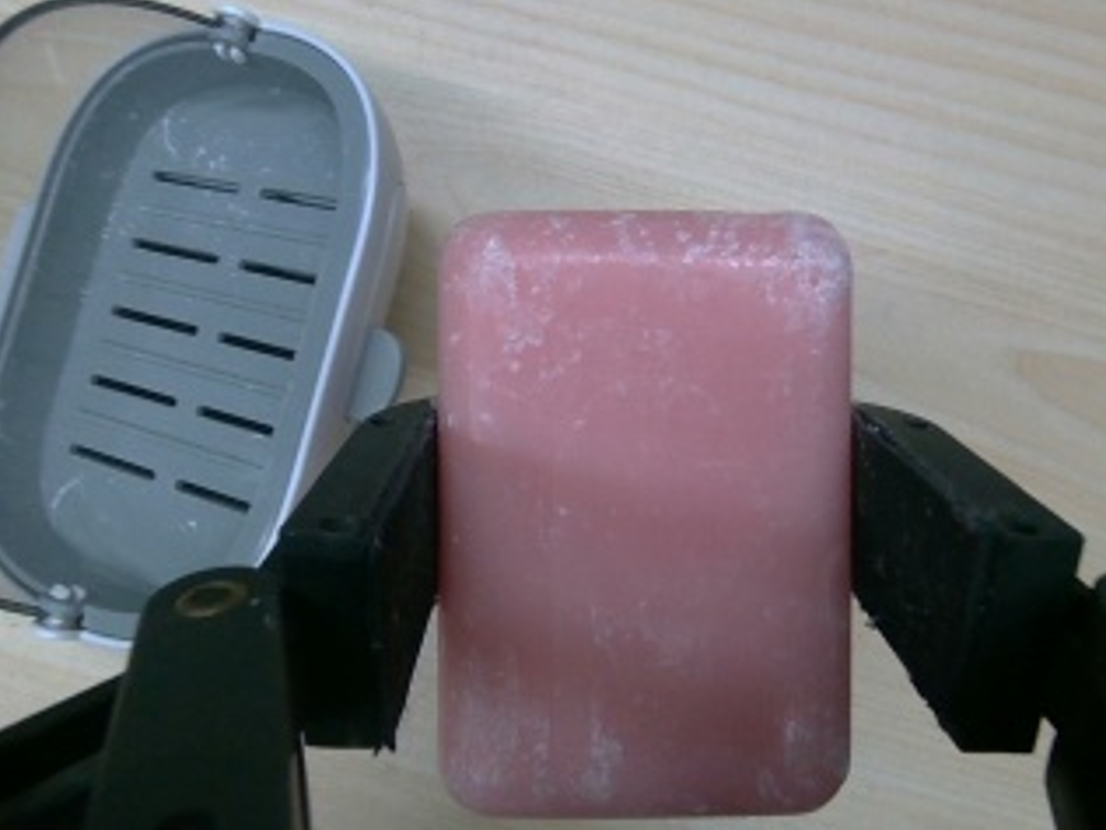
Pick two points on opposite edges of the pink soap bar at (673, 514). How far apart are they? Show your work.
True span ≈ 4.4 cm
Endpoints: (442, 514), (848, 514)
Apparent span = 848 - 442 = 406 px
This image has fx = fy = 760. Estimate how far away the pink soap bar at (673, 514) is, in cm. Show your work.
Distance = focal length * true span / apparent span = 760 * 4.4 / 406 = 8.2 cm
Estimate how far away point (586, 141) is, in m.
0.203
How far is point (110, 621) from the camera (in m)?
0.154
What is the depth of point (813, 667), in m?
0.080
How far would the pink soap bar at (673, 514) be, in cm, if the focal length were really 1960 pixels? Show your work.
Distance = focal length * true span / apparent span = 1960 * 4.4 / 406 = 21.2 cm
